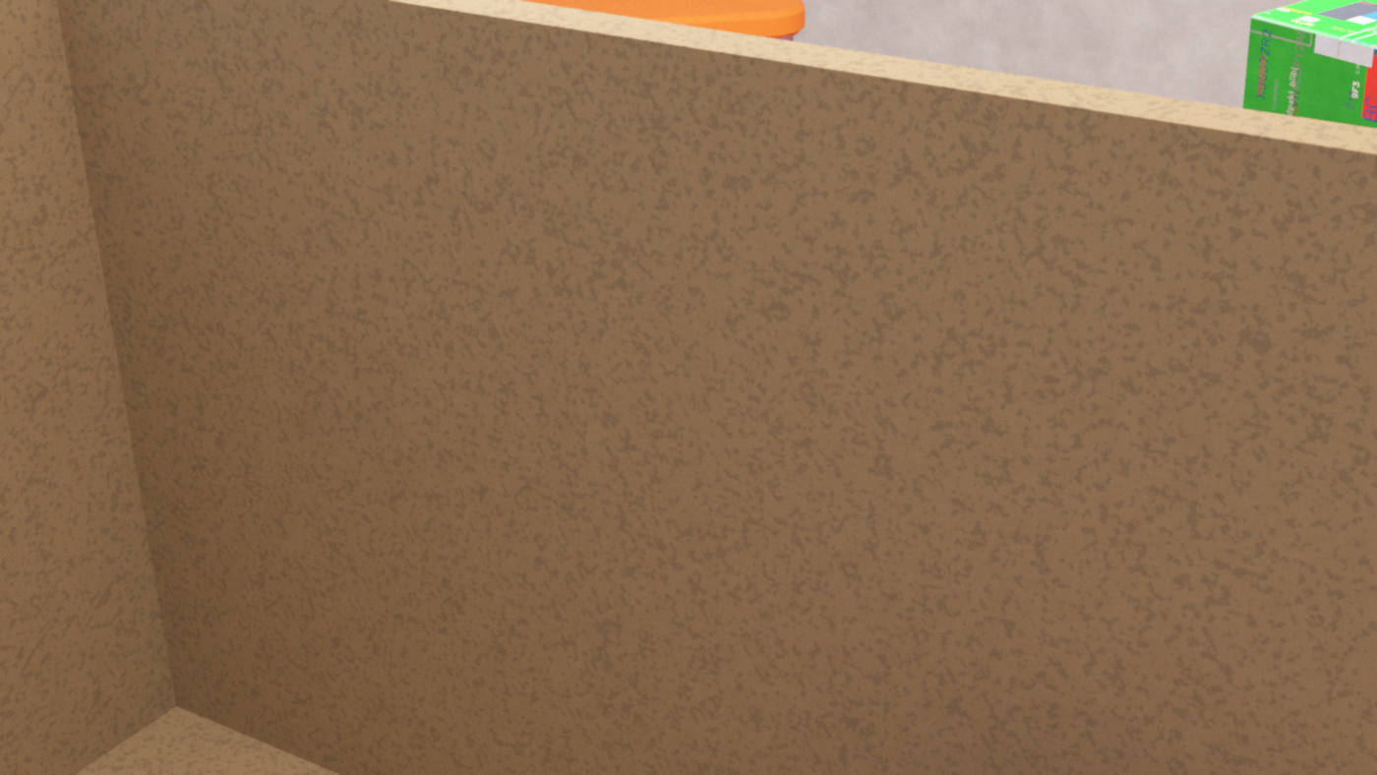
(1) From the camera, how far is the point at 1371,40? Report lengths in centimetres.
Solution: approx. 67.1 cm
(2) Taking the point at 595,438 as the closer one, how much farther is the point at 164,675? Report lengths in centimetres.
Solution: approx. 12.6 cm
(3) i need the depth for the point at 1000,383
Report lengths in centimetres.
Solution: approx. 37.8 cm
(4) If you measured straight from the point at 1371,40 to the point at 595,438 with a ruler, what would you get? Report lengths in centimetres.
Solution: approx. 36.0 cm
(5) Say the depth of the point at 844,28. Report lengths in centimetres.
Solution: approx. 332.7 cm
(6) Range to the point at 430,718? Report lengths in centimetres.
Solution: approx. 51.2 cm
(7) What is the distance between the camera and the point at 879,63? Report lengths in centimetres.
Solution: approx. 37.4 cm
